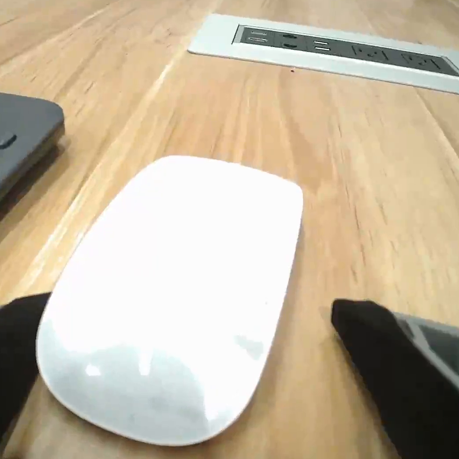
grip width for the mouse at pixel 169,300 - 2 inches
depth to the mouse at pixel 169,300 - 4 inches
